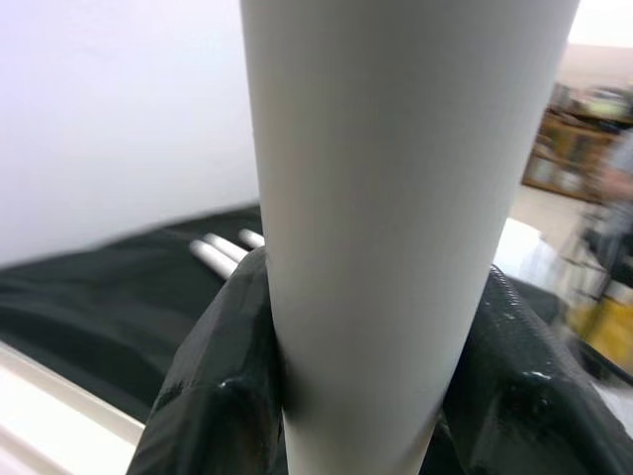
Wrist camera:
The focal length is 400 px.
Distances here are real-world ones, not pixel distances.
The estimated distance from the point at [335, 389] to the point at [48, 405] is 36.7 cm.
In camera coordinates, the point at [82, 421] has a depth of 31.7 cm.
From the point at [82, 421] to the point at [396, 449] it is 33.8 cm.
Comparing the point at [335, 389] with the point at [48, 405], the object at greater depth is the point at [48, 405].
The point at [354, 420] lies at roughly 6.5 cm from the camera.
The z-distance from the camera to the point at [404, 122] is 5.3 cm.
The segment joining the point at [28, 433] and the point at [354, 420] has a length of 35.0 cm.
